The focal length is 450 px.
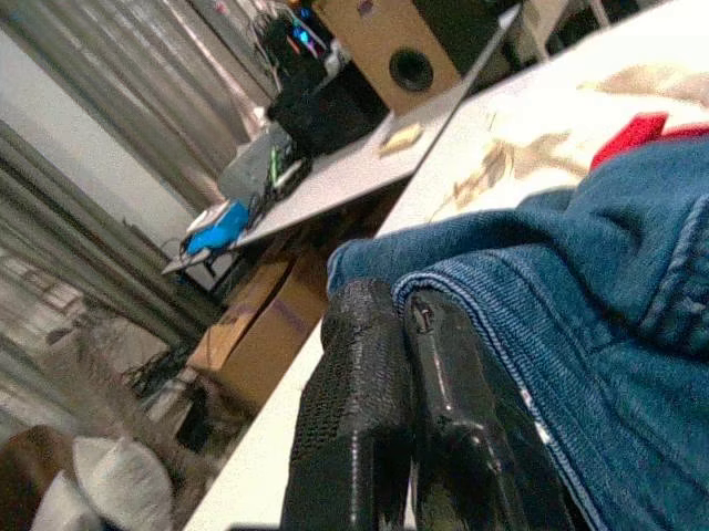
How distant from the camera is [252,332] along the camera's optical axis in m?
1.183

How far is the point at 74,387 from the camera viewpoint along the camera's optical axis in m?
0.981

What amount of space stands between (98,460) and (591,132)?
45.28 inches

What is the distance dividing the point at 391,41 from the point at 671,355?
0.968m

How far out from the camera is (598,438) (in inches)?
3.15

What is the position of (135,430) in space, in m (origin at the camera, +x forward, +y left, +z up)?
(1.009, 0.498, -0.368)

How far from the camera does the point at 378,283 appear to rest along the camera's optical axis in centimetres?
9.5

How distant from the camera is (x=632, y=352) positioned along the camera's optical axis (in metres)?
0.093

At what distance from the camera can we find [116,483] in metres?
0.951

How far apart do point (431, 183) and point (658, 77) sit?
36.3 centimetres

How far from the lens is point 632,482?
0.077m

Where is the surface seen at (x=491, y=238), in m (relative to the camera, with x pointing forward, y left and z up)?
(0.114, -0.034, 0.008)

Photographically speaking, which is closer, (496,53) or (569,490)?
(569,490)

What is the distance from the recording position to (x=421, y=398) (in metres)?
0.064

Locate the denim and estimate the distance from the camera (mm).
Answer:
[586,332], 94 mm

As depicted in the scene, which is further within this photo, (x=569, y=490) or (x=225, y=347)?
(x=225, y=347)

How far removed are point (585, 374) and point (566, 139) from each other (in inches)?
13.27

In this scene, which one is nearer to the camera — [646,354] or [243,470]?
[646,354]
